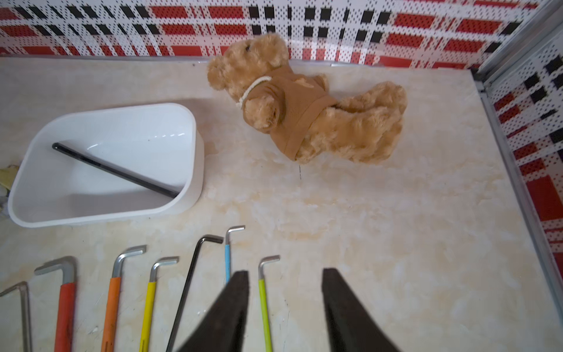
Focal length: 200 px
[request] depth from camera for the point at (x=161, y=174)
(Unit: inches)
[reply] 13.8 in
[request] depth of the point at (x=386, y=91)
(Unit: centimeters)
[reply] 30.0 cm
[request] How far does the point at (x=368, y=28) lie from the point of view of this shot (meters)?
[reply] 0.383 m
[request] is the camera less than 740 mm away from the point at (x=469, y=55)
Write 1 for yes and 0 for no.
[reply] 1
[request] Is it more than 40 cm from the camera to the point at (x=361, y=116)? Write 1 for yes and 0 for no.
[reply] 0
